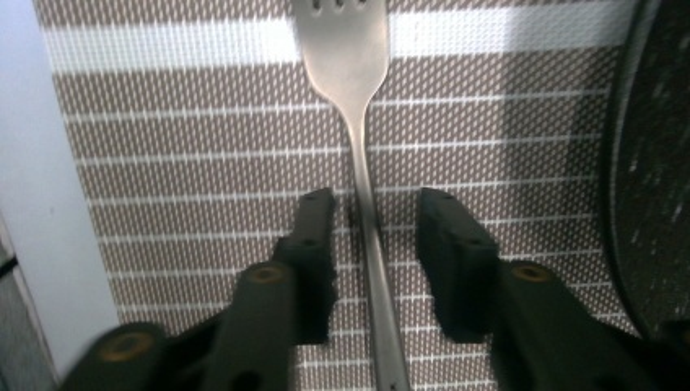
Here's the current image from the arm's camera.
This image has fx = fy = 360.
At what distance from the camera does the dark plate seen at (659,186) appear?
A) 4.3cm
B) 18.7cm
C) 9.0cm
C) 9.0cm

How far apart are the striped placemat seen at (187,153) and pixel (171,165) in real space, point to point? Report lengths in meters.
0.006m

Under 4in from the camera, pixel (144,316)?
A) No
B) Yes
A) No

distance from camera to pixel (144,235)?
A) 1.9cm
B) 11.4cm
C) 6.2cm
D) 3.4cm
B) 11.4cm

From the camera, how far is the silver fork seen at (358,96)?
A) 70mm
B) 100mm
B) 100mm

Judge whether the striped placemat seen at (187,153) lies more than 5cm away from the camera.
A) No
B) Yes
B) Yes

